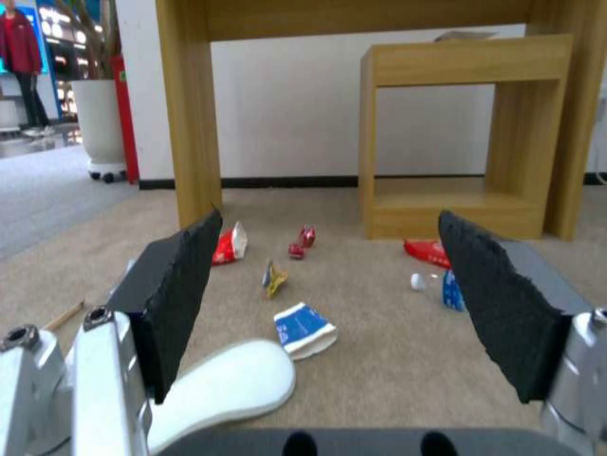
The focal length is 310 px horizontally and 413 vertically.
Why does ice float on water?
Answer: Ice floats because it is less dense than liquid water.
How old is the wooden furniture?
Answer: The photo doesn't show how old it is.
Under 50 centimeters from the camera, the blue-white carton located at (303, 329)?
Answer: no
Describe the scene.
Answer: Two dark gripper fingers with silver mounts frame a beige carpeted floor scattered with small wrappers and other litter, along with a white slipper-like object. Behind them, wooden furniture stands in front of a pale wall. At the left, a large white planter and a figure in a red top are visible in the background.
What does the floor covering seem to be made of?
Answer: It looks like carpet, probably made of textile fibers.
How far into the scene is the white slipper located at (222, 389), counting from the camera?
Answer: 48.5 centimeters
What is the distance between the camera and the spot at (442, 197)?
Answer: 108.1 centimeters
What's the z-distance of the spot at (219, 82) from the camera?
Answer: 160.3 centimeters
